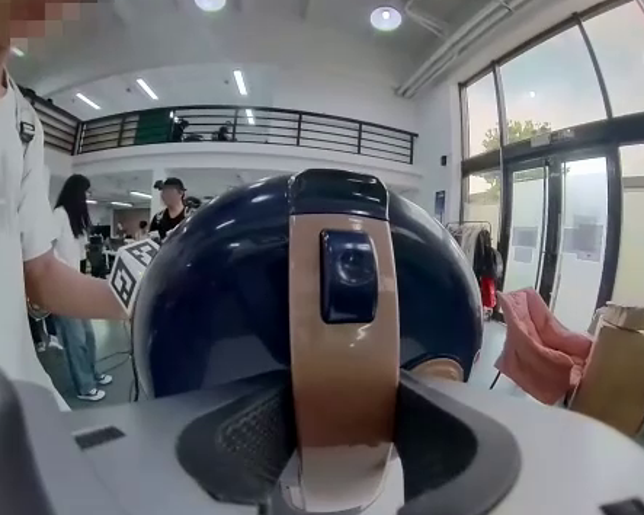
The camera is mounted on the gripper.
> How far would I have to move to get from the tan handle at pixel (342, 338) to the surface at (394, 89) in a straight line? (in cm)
approx. 623 cm
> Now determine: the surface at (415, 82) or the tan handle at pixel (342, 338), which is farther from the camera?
the surface at (415, 82)
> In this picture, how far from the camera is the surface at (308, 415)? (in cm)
approx. 7 cm
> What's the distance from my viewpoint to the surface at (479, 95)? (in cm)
approx. 304 cm
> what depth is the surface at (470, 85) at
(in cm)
approx. 320 cm
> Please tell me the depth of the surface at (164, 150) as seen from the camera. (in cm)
approx. 381 cm
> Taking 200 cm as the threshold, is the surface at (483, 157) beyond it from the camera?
yes
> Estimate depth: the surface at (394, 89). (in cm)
approx. 444 cm
